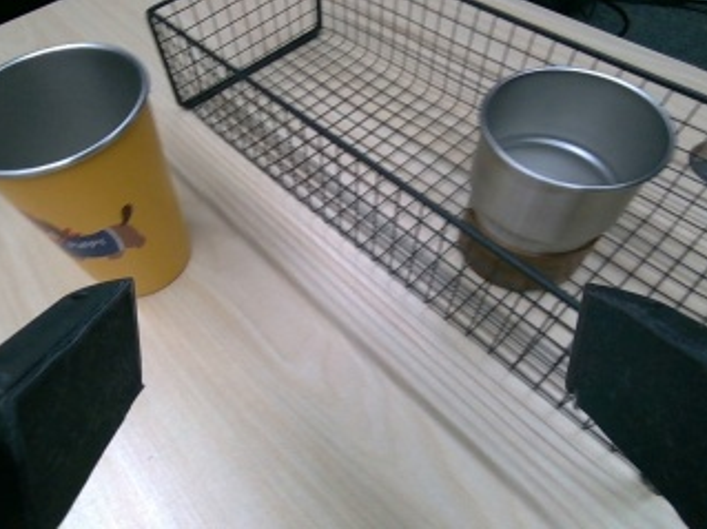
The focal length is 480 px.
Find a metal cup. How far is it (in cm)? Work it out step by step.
Pixel: (577, 136)
Endpoints: (559, 250), (585, 72)
Size in pixels = sqrt((585 - 559)^2 + (250 - 72)^2) = 180 px
True size ≈ 8.5 cm
Depth = focal length * true size / size in pixels = 480 * 8.5 / 180 = 22.7 cm
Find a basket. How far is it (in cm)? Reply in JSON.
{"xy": [335, 83], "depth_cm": 37.2}
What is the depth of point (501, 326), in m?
0.246
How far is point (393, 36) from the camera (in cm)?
39.6
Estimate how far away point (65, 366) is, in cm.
6.6
